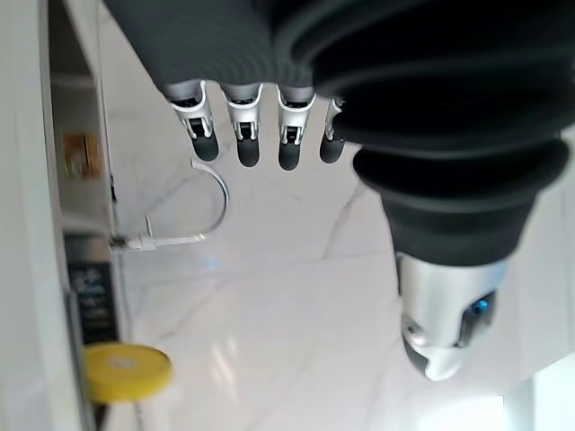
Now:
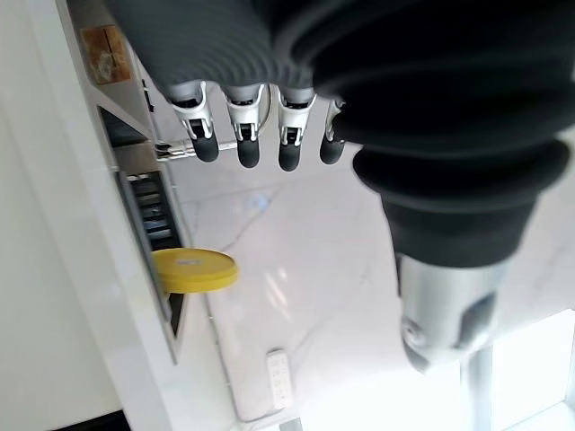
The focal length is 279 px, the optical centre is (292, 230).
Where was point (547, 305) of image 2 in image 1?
hidden
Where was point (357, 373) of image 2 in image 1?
out of view
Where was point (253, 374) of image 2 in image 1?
out of view
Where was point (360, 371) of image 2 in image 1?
out of view
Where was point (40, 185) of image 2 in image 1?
out of view
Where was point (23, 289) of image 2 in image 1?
out of view
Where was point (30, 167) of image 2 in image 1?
out of view
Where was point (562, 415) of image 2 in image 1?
out of view
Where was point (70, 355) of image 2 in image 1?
out of view
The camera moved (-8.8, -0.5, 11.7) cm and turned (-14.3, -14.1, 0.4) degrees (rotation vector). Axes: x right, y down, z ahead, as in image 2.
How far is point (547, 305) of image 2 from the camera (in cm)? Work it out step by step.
In image 1: hidden, so can't triangulate
Depth ~ 117.1 cm
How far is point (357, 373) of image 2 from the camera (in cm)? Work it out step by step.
In image 1: out of view, so can't triangulate
Depth ~ 101.2 cm
